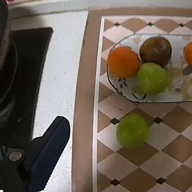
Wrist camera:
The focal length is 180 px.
I want to know how far the loose green apple located at <132, 131> is from the camera. Give it in centimetres. The depth of the loose green apple located at <132, 131> is 29.9 cm.
The point at <89, 46> is how far from the camera? Give it in centimetres. The distance between the lens and the point at <89, 46> is 42.5 cm.
Need to know if the point at <38, 126> is further from the camera than the point at <169, 51>. True or false? true
From the camera, how far is the point at <105, 171>? Give it in centimetres. The depth of the point at <105, 171> is 32.9 cm.
From the camera's point of view, is the point at <31, 123> more than 90 cm away? True or false? false
camera to the point at <108, 134> distance pls
Give it in centimetres. The point at <108, 134> has a depth from the camera of 35.2 cm.
